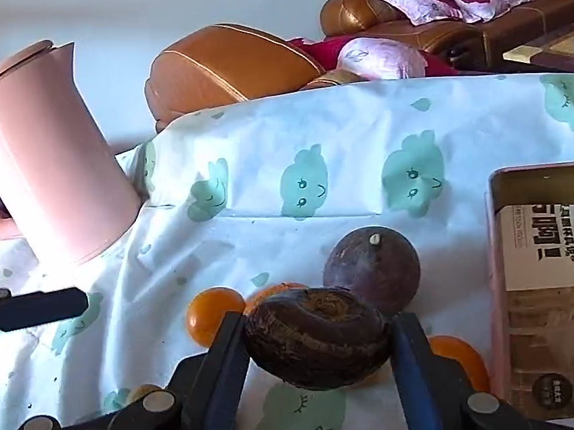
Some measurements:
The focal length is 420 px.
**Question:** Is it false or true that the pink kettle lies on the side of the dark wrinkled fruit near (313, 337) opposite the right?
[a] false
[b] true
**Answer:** b

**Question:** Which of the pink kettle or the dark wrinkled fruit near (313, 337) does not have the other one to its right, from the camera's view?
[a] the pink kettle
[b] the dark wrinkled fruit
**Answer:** b

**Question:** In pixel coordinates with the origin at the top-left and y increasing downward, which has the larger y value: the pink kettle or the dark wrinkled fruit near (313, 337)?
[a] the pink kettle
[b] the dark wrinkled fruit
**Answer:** b

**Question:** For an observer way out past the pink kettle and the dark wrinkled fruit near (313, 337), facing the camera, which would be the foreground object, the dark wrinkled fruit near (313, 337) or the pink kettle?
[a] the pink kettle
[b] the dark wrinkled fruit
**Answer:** a

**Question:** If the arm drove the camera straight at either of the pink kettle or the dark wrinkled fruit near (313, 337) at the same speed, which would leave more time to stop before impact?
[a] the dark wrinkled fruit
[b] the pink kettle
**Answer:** b

